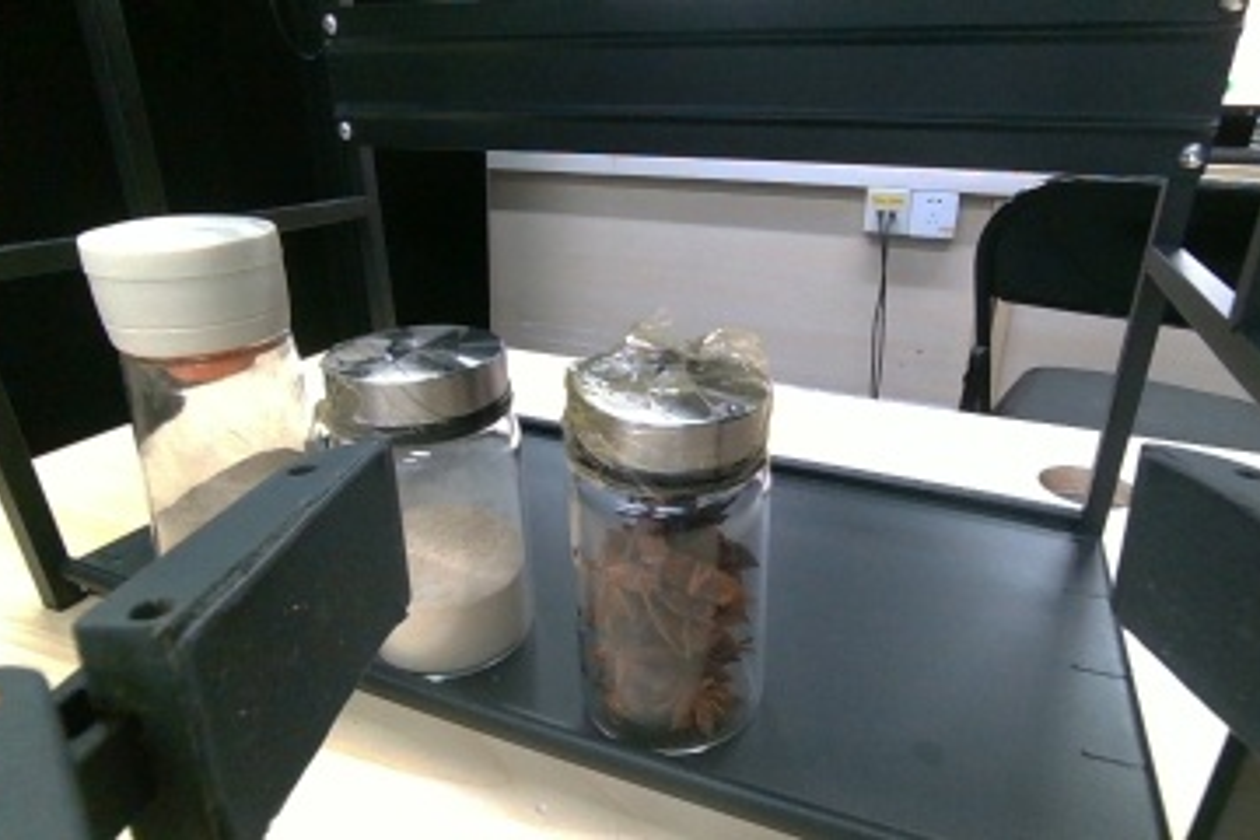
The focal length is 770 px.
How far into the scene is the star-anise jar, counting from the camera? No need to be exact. Roughly 9 inches.
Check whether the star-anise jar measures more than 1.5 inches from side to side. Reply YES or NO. YES.
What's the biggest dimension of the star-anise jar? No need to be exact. Roughly 6 inches.
